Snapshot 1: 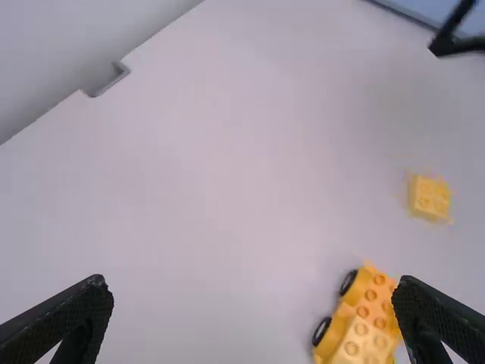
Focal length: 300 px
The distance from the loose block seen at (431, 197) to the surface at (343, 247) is 4 inches.
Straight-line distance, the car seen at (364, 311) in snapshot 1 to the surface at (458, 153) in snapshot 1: 9 inches.
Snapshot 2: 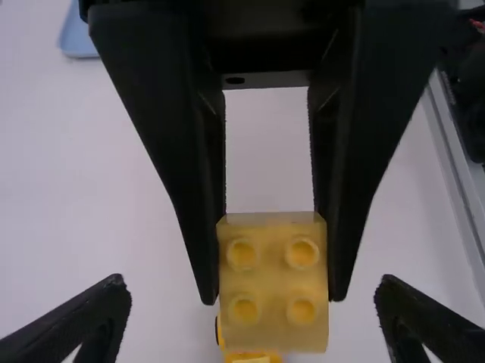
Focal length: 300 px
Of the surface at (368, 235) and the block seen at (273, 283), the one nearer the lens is the block seen at (273, 283).
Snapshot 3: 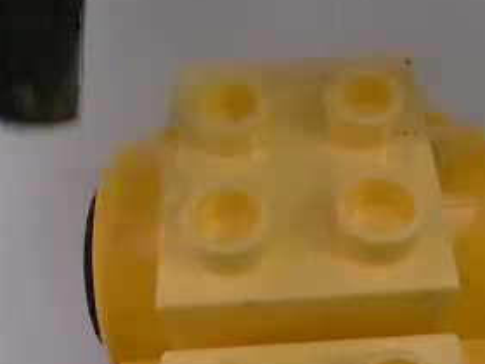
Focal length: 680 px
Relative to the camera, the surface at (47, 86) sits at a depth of 3 inches.
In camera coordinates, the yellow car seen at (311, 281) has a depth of 3 inches.
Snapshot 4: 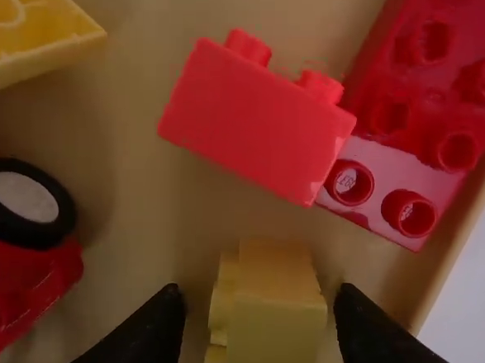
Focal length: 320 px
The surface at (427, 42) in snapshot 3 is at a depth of 6 inches.
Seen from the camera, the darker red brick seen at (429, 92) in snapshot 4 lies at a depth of 3 inches.
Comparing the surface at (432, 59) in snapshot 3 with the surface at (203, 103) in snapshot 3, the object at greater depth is the surface at (432, 59) in snapshot 3.
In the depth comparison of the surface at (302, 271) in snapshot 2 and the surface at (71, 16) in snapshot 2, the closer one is the surface at (302, 271) in snapshot 2.
